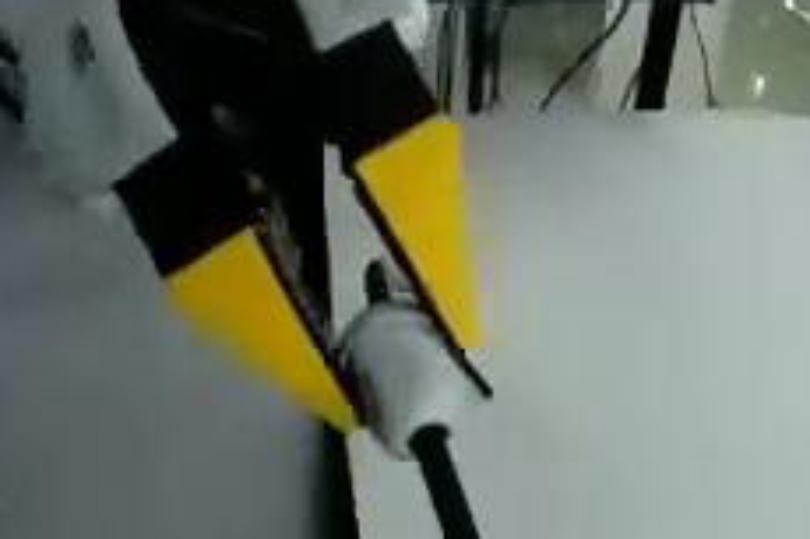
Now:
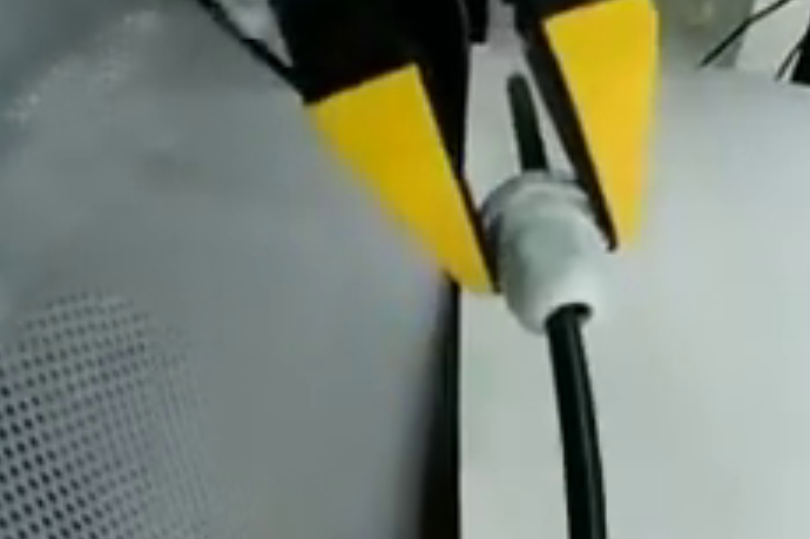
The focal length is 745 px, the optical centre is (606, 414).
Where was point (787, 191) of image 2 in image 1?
[635, 222]
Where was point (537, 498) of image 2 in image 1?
out of view
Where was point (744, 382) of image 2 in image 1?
[611, 414]
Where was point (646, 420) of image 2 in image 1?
[523, 467]
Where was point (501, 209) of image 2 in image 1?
moved
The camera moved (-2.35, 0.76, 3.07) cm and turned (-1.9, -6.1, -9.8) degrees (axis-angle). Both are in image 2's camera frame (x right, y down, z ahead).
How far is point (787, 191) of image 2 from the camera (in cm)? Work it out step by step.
Match in image 1: (635, 222)
Lens distortion: too large to triangulate
Depth ≈ 49.9 cm
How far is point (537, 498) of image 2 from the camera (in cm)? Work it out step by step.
Match in image 1: out of view, so can't triangulate
Depth ≈ 31.3 cm
